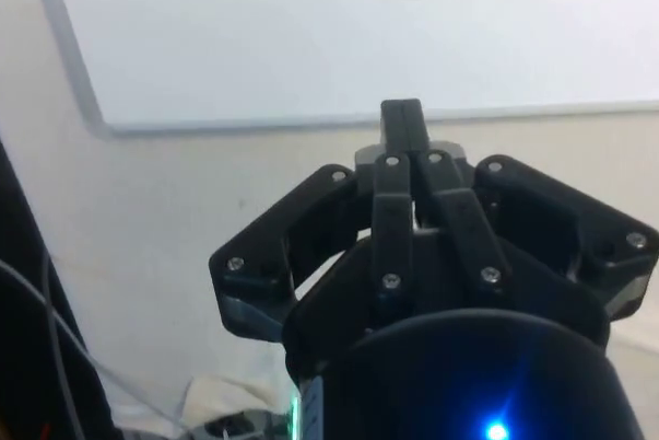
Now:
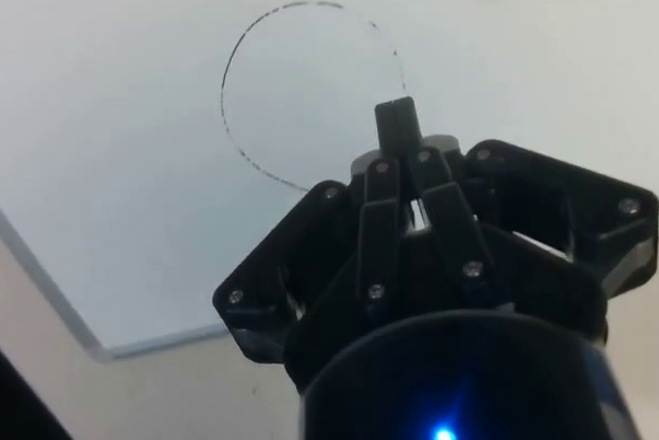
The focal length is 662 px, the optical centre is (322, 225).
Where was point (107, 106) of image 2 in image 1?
out of view
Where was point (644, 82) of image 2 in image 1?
out of view
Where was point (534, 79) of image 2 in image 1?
out of view
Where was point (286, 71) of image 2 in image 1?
out of view
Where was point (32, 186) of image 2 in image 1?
out of view
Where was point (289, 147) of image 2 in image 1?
out of view
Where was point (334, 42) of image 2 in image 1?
out of view
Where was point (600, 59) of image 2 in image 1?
out of view
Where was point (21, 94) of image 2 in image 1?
out of view
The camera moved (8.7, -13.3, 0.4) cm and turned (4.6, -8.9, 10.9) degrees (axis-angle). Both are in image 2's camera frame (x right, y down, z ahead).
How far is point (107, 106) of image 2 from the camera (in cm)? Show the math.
In image 1: out of view, so can't triangulate
Depth ≈ 48.3 cm
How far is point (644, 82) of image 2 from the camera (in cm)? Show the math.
In image 1: out of view, so can't triangulate
Depth ≈ 46.0 cm
